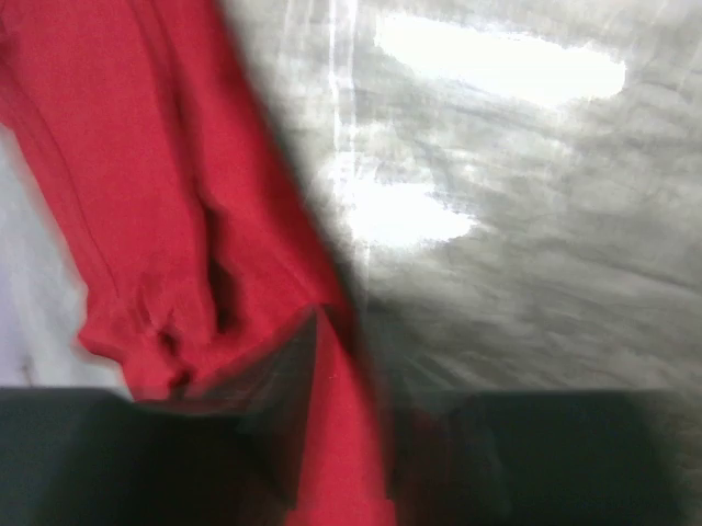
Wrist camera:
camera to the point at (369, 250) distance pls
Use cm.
14.0 cm

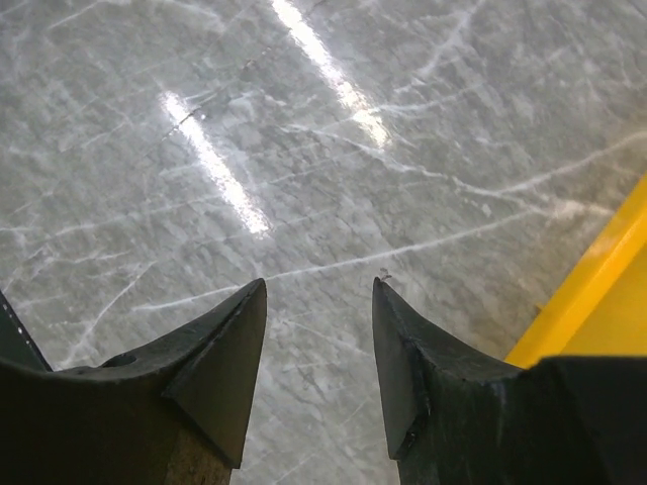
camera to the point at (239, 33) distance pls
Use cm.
31.1 cm

